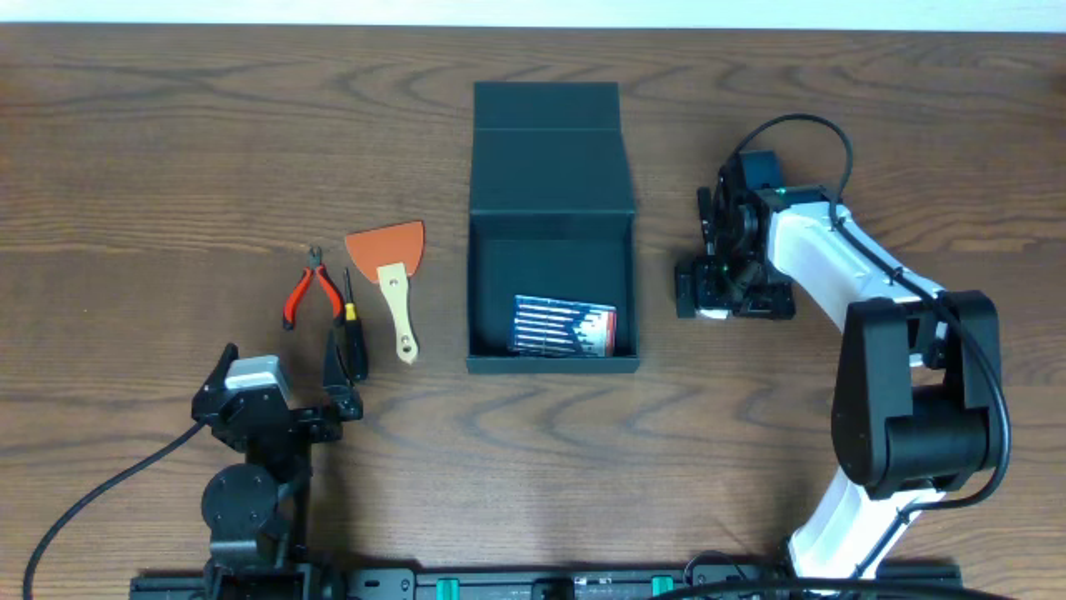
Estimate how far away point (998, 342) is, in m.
0.49
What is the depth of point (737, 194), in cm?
78.4
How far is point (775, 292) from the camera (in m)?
0.85
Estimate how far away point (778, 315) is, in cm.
86.5
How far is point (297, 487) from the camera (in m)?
0.67
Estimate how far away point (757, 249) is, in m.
0.71
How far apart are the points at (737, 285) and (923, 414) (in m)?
0.33
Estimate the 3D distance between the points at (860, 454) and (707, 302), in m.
0.35
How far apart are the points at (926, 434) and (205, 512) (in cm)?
51.5
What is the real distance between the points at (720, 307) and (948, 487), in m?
0.35
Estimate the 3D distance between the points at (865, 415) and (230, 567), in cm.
49.6
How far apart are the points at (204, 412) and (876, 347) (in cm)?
56.3
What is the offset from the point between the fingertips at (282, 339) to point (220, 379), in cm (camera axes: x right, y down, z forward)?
-4.3, 3.5, -4.3
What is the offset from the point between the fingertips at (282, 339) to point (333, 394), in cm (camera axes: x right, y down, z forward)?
6.3, 4.8, -4.7
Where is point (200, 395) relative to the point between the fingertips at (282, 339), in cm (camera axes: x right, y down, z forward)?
-5.4, 4.8, -6.1
